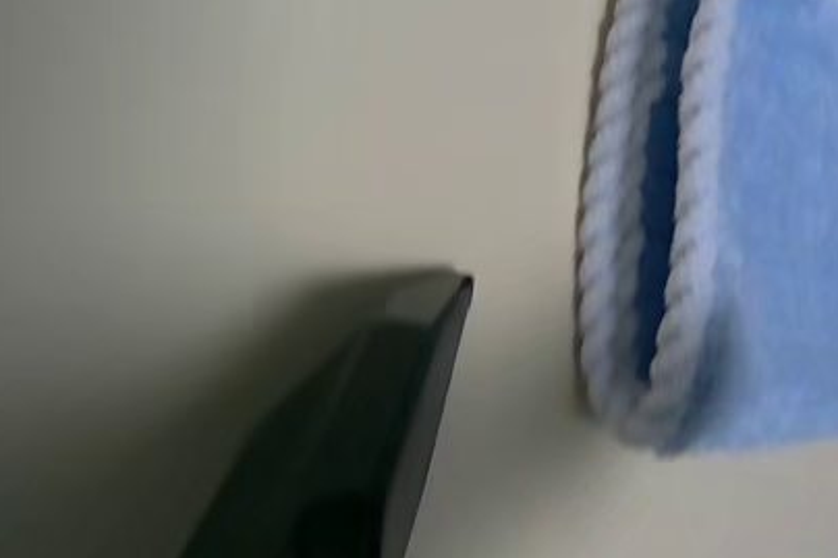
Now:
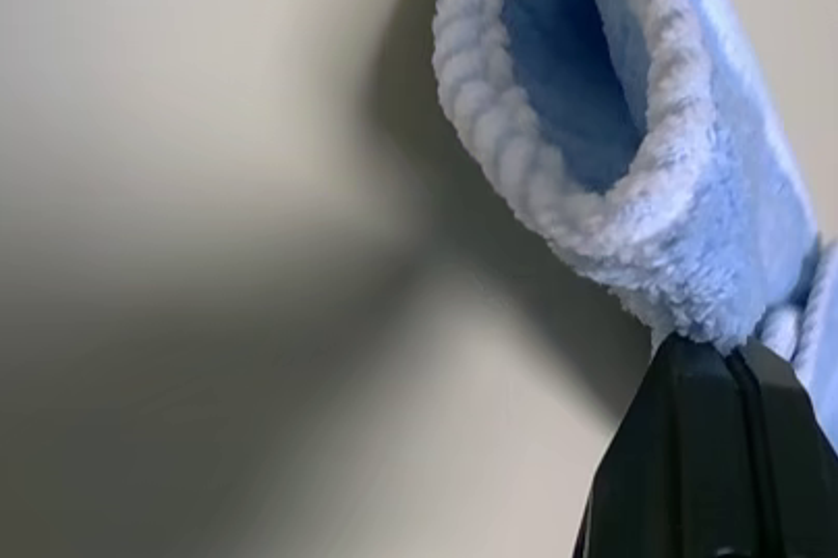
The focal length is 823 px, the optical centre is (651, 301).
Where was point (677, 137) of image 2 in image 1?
moved
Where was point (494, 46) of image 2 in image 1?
moved
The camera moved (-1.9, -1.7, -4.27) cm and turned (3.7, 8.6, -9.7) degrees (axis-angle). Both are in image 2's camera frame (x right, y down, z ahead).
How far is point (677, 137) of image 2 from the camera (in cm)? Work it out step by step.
Same point in image 1: it moved, so can't triangulate
Estimated depth: about 9.9 cm
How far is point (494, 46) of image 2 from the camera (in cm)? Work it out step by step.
Same point in image 1: it moved, so can't triangulate
Estimated depth: about 11.0 cm
